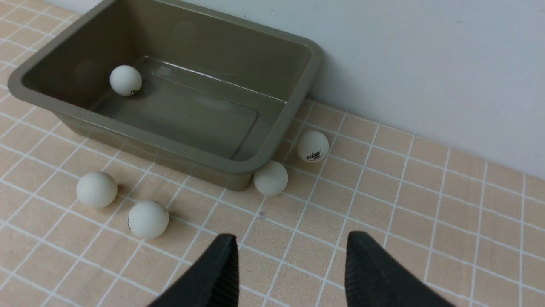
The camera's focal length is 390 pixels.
1. Please report the distance between the lens and the spot at pixel (238, 82).
Options: 14.0 inches | 22.1 inches
22.1 inches
2. Is it the spot at pixel (79, 226) or the spot at pixel (481, 125) that's closer to the camera?
Options: the spot at pixel (481, 125) | the spot at pixel (79, 226)
the spot at pixel (79, 226)
3. Which of these is closer to the viewer: the spot at pixel (154, 269) or the spot at pixel (218, 44)?
Options: the spot at pixel (154, 269) | the spot at pixel (218, 44)
the spot at pixel (154, 269)
4. Under 9 inches from the camera, the spot at pixel (376, 21)?
Options: Yes | No
No
5. Work out how far the spot at pixel (57, 156) is from the camera's viewpoint.
Options: 11.8 inches | 18.5 inches
18.5 inches
